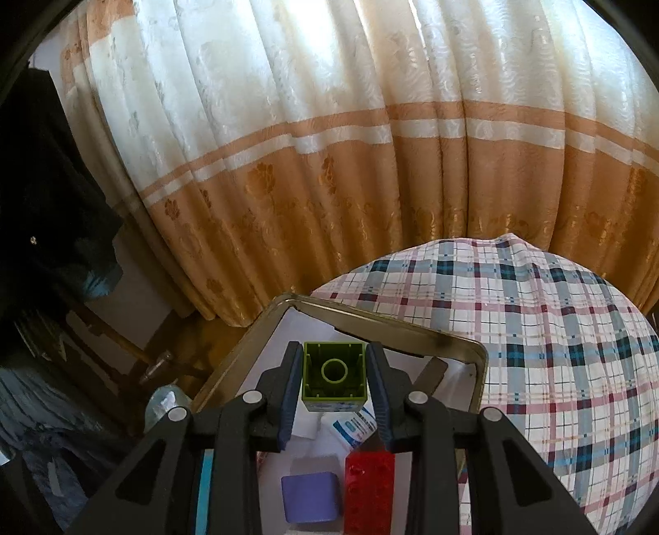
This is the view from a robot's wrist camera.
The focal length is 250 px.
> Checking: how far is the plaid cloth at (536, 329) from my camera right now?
Approximately 0.193m.
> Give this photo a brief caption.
Gripper holding a toy brick over a tray
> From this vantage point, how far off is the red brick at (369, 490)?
That's 0.116m.
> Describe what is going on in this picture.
A black two-fingered gripper holds a yellow-green toy brick above a tray containing a red brick, a purple block and a few other items. A plaid cloth is spread beside the tray, and a long cream and orange-brown curtain hangs behind. Dark clothing and some wooden legs can be seen on the left.
